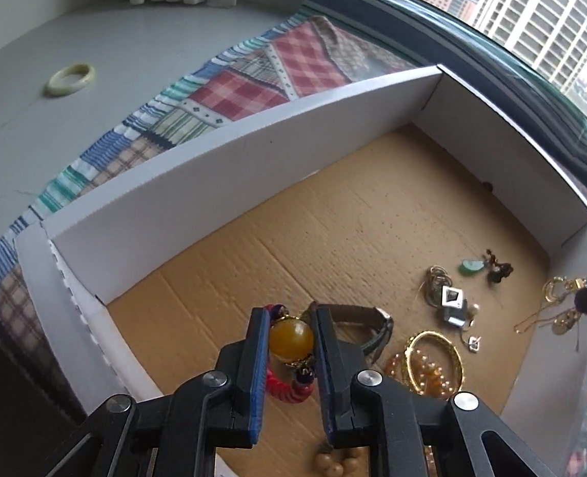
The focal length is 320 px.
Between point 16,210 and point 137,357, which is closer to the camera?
point 137,357

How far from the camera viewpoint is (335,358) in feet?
0.284

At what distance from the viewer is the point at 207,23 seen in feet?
1.625

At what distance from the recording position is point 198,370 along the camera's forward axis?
18.8cm

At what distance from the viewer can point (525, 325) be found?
27.0cm

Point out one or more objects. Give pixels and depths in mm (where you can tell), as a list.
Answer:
- white box (239,164): 199 mm
- amber bead (291,340): 108 mm
- pale jade bangle (69,79)

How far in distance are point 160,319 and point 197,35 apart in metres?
0.494

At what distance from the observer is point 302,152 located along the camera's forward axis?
253 millimetres

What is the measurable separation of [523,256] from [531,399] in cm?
19.6

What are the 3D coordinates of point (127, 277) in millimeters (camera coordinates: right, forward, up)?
(-113, 194, -26)

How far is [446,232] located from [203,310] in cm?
25.3

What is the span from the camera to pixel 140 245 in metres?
0.180

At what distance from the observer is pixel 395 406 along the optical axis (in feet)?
0.219

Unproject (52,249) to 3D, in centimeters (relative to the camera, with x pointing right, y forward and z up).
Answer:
(-10.9, 11.2, -0.5)

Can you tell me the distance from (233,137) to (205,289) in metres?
0.109

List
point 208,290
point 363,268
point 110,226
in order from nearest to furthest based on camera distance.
1. point 110,226
2. point 208,290
3. point 363,268

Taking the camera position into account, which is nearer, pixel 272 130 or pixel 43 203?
pixel 272 130

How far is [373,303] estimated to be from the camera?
0.244 meters
